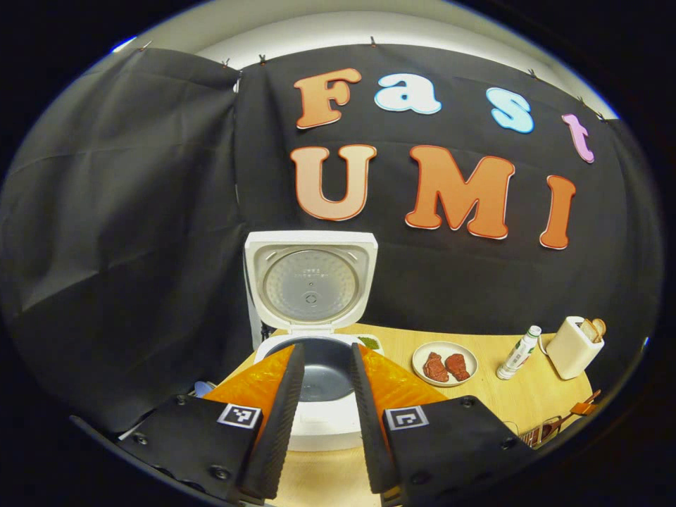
Question: Give me the range from the camera to the spot at (365, 315). I need it in cm. Answer in JSON.
Answer: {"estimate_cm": 85.1}

Question: Please compute the straight-line distance between the spot at (415, 412) and the spot at (479, 270). I need it in cm. Answer in JSON.
Answer: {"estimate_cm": 71.1}

Question: quick check: the spot at (444, 172) or the spot at (315, 119) closer to cam? Answer in JSON.
Answer: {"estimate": "spot at (444, 172)"}

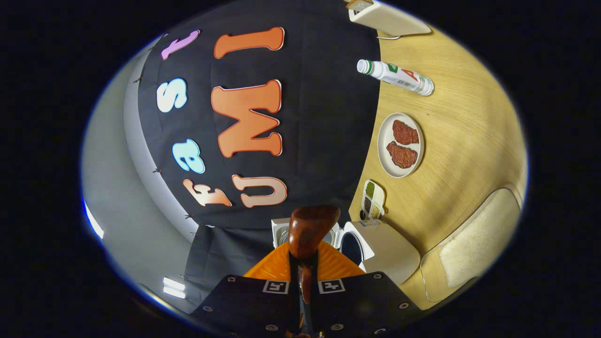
Question: Give me the range from the camera to the spot at (250, 135). I need it in cm. Answer in JSON.
Answer: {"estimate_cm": 62.2}

Question: Please compute the straight-line distance between the spot at (202, 75) and the spot at (195, 104). I need it in cm. Answer in JSON.
Answer: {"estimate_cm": 16.4}

Question: quick check: the spot at (320, 224) or the spot at (327, 130) closer to cam? Answer in JSON.
Answer: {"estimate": "spot at (320, 224)"}

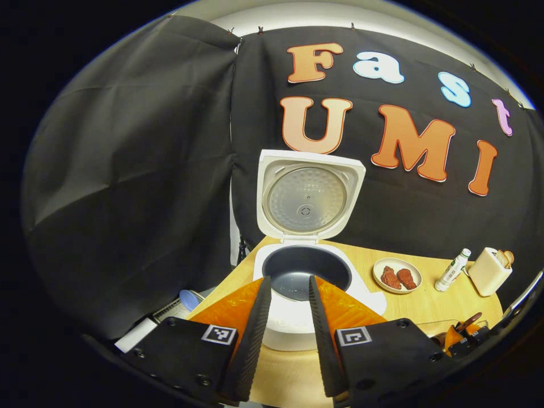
Question: Give me the range from the camera to the spot at (248, 202). I need it in cm. Answer in JSON.
Answer: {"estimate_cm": 106.4}

Question: Please compute the straight-line distance between the spot at (248, 202) and the spot at (351, 334). I need it in cm. Answer in JSON.
Answer: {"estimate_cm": 102.5}

Question: quick check: the spot at (351, 334) or the spot at (343, 303) closer to cam? Answer in JSON.
Answer: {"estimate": "spot at (351, 334)"}

